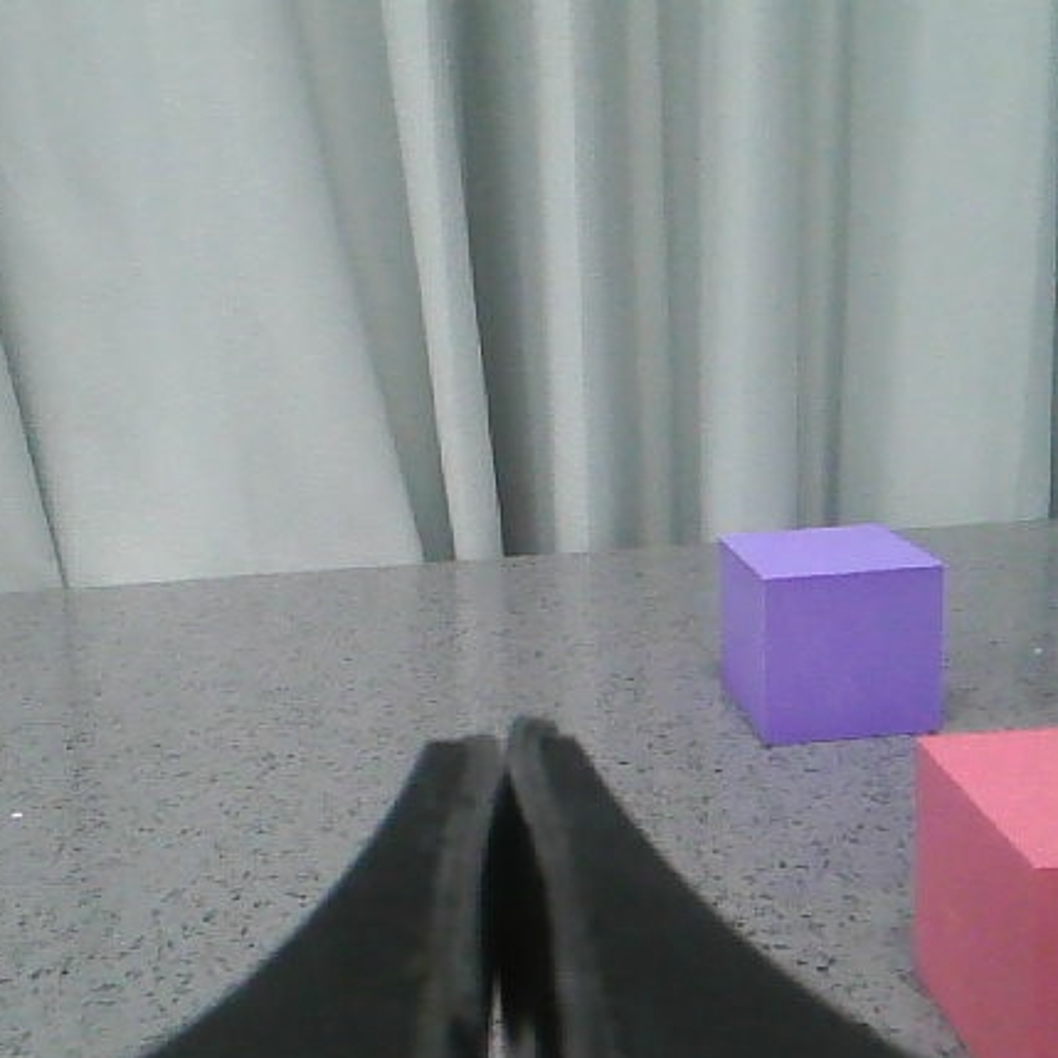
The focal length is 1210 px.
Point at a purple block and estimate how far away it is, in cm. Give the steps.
Position in the image: (832, 615)
Edges: (724, 638), (941, 630)
Size in the image = sqrt((941 - 724)**2 + (638 - 630)**2) = 217 px
Real size ~ 7.7 cm
Distance from the camera = focal length * real size / size in the image = 1210 * 7.7 / 217 = 42.9 cm
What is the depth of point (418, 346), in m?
0.668
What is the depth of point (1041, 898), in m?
0.222
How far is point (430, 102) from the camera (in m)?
0.609
